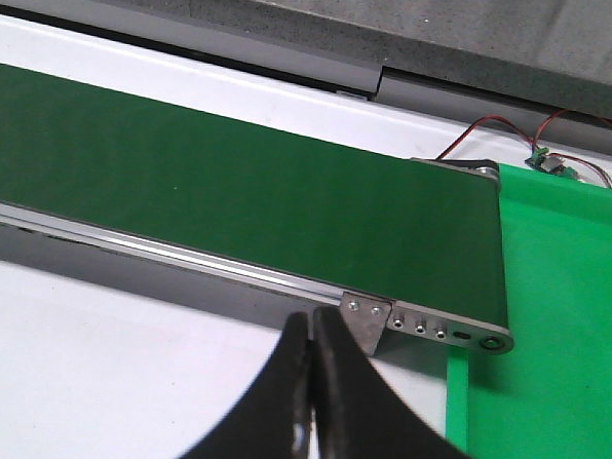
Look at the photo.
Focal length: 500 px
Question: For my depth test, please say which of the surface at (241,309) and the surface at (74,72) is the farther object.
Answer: the surface at (74,72)

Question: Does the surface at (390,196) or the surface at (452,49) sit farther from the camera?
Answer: the surface at (452,49)

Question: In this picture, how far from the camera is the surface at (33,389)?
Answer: approx. 33.8 cm

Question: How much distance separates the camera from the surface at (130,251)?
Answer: approx. 34.8 cm

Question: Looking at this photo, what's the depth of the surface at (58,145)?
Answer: approx. 38.9 cm

